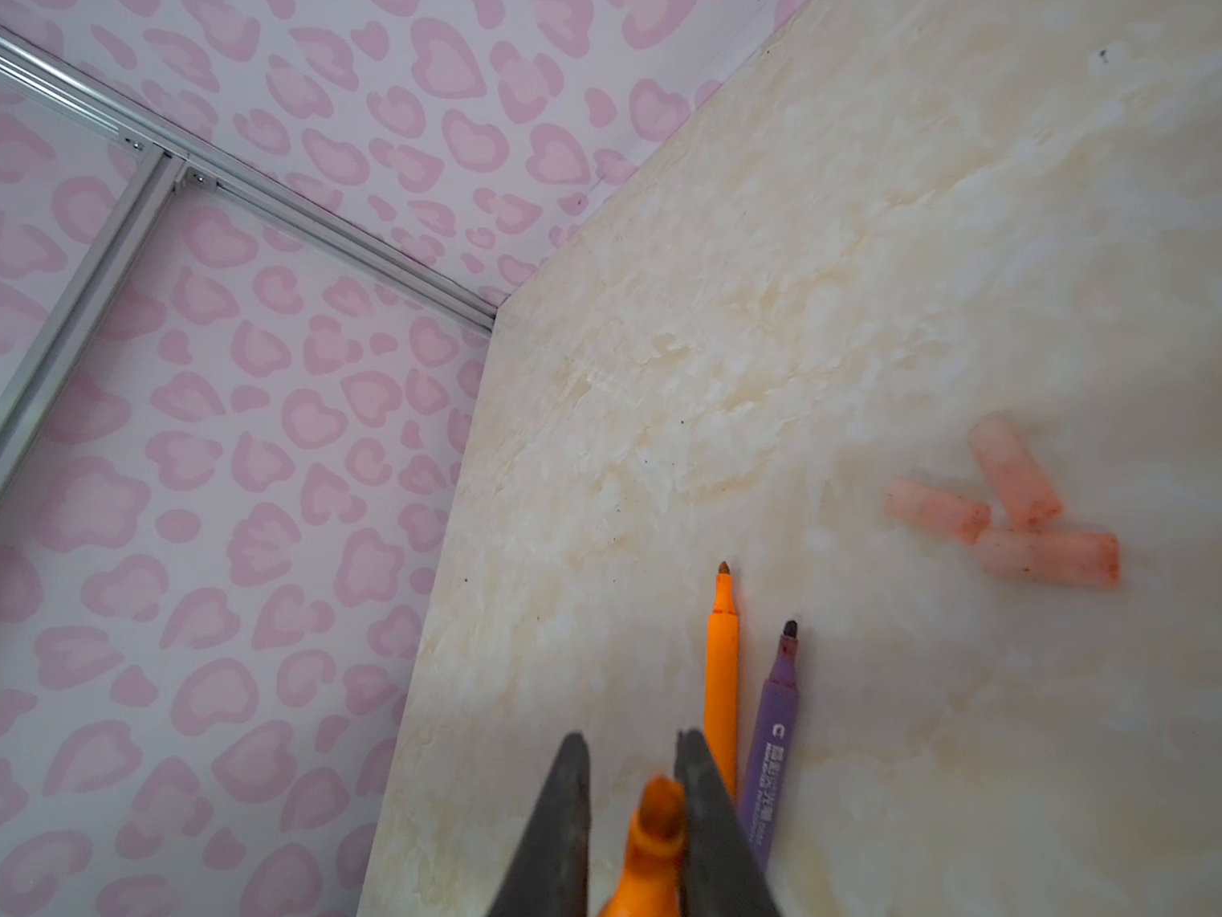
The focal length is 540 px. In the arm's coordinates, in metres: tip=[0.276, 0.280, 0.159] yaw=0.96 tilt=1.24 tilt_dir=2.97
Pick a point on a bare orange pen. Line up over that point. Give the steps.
Bare orange pen: pixel (722, 673)
Where the gripper would land: (988, 788)
Gap right in the picture ≈ -0.098 m
Gap up in the picture ≈ 0.048 m
Picture right, in the arm's axes = (cos(yaw), sin(yaw)) = (cos(0.96), sin(0.96)) = (0.574, 0.819)
Picture up, in the arm's axes = (-sin(yaw), cos(yaw)) = (-0.819, 0.574)
Move = gap right · picture right + gap up · picture up = -0.098 · (0.574, 0.819) + 0.048 · (-0.819, 0.574) = (-0.096, -0.053) m
New position = tip + move = (0.276, 0.280) + (-0.096, -0.053) = (0.180, 0.227) m
Distance to move = √((-0.096)² + (-0.053)²) = 0.110 m
Already lined up (within 0.02 m)? 0.110 ≥ 0.02, so no
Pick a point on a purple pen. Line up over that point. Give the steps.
Purple pen: pixel (780, 693)
Where the gripper would land: (988, 788)
Gap right in the picture ≈ -0.066 m
Gap up in the picture ≈ 0.035 m
Picture right, in the arm's axes = (cos(yaw), sin(yaw)) = (cos(0.96), sin(0.96)) = (0.574, 0.819)
Picture up, in the arm's axes = (-sin(yaw), cos(yaw)) = (-0.819, 0.574)
Move = gap right · picture right + gap up · picture up = -0.066 · (0.574, 0.819) + 0.035 · (-0.819, 0.574) = (-0.067, -0.034) m
New position = tip + move = (0.276, 0.280) + (-0.067, -0.034) = (0.209, 0.246) m
Distance to move = √((-0.067)² + (-0.034)²) = 0.075 m
Already lined up (within 0.02 m)? 0.075 ≥ 0.02, so no
